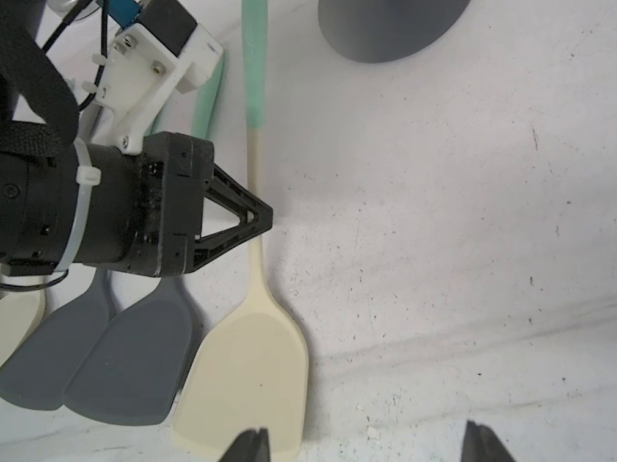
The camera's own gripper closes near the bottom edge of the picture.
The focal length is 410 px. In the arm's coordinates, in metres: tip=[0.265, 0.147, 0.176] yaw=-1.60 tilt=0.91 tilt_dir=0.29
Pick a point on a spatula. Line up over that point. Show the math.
Spatula: at (245, 389)
Going straight down, the gripper lands at: (466, 418)
Offset right in the picture ≈ -0.148 m
Offset up in the picture ≈ 0.014 m
Picture right, in the arm's axes = (cos(yaw), sin(yaw)) = (cos(-1.60), sin(-1.60)) = (-0.029, -1.000)
Picture up, in the arm's axes = (-sin(yaw), cos(yaw)) = (1.000, -0.029)
Move = offset right × picture right + offset up × picture up = -0.148 × (-0.029, -1.000) + 0.014 × (1.000, -0.029) = (0.018, 0.148) m
New position = tip + move = (0.265, 0.147) + (0.018, 0.148) = (0.283, 0.295) m
Length of the move = √(0.018² + 0.148²) = 0.149 m
Lined up before the move (within 0.02 m)? 0.149 ≥ 0.02, so no
